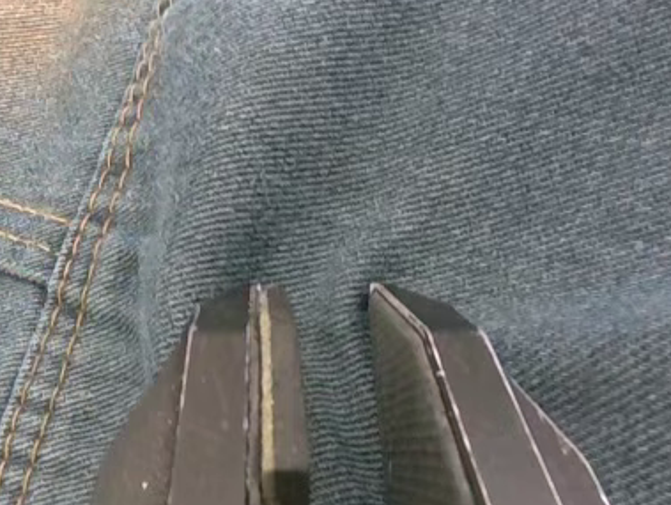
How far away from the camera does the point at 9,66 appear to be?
13.6 cm

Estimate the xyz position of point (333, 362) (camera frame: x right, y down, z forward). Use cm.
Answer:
(0.0, 1.5, 9.5)

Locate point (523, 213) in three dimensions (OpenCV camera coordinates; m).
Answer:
(0.025, -0.005, 0.096)

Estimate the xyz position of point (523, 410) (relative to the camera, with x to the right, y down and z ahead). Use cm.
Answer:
(1.8, 1.5, 6.6)

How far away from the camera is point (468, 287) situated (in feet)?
0.31

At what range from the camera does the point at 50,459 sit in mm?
90

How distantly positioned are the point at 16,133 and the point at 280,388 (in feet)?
0.27

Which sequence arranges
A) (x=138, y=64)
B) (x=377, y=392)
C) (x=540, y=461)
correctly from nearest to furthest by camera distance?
(x=540, y=461), (x=377, y=392), (x=138, y=64)

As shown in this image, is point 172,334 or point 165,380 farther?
point 172,334

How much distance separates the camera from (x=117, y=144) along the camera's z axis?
11.2 cm

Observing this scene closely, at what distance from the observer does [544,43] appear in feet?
0.33

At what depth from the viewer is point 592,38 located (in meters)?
0.10

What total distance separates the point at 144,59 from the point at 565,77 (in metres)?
0.07

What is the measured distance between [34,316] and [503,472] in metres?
0.07

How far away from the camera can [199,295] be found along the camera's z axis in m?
0.09

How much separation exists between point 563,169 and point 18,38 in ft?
0.36

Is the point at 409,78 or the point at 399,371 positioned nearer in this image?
the point at 399,371

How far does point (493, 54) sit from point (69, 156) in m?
0.07

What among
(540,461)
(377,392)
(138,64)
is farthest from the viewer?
(138,64)

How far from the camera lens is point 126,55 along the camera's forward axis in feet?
0.44

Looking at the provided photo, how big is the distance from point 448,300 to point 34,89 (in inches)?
3.53

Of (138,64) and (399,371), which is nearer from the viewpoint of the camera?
(399,371)

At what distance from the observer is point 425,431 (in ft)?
0.22
